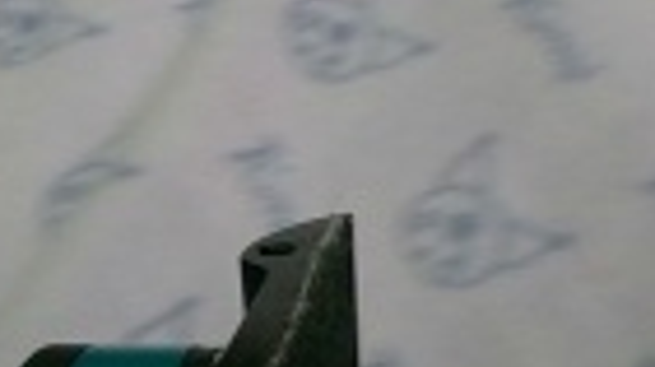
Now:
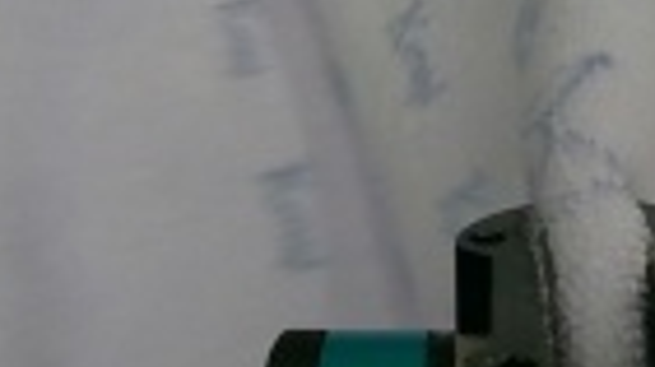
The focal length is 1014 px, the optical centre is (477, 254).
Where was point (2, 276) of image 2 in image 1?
out of view
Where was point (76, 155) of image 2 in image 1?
out of view
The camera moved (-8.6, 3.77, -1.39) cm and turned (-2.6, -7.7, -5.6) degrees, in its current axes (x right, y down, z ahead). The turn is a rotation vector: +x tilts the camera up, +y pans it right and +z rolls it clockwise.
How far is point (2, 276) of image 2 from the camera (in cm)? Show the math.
Same point in image 1: out of view, so can't triangulate
Depth by eye ≈ 20.5 cm
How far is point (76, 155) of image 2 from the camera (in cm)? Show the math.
Same point in image 1: out of view, so can't triangulate
Depth by eye ≈ 22.1 cm
